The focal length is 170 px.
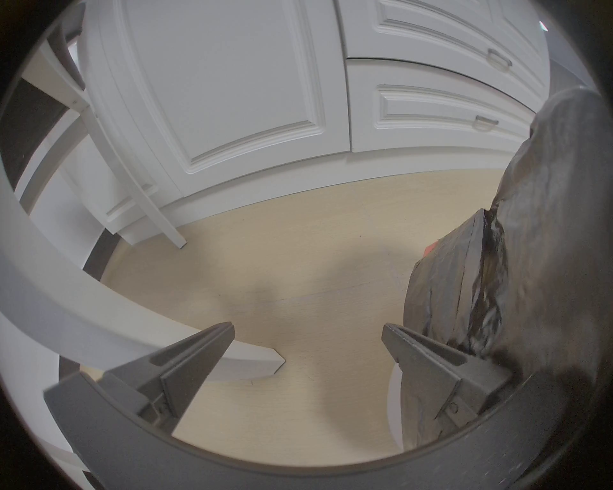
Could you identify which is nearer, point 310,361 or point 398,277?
point 310,361

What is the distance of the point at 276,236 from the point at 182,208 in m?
0.289

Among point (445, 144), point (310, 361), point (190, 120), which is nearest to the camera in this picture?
point (310, 361)

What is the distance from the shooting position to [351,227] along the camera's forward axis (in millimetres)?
304

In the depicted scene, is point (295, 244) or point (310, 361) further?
point (295, 244)

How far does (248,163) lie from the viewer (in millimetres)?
311

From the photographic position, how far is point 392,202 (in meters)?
0.324

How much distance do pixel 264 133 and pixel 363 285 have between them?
0.318m

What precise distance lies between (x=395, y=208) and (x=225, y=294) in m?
0.366

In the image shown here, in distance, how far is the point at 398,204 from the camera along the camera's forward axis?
319mm

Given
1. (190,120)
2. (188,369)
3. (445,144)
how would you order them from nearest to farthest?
(188,369) < (190,120) < (445,144)

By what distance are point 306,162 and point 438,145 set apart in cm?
33.1

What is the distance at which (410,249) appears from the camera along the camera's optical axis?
25.3cm

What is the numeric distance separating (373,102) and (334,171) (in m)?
0.168

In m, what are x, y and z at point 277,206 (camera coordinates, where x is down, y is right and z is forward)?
(-0.092, -0.067, 0.380)

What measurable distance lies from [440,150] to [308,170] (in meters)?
0.346

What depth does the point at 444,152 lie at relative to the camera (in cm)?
31.7

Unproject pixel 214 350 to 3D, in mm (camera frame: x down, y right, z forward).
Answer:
(56, -49, 72)

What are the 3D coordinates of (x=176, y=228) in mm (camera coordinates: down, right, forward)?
(-53, -395, 423)

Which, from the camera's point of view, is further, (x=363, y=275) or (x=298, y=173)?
(x=298, y=173)

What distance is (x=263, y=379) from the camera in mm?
179

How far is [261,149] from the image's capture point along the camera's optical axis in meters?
0.291

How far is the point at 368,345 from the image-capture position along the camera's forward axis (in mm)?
184
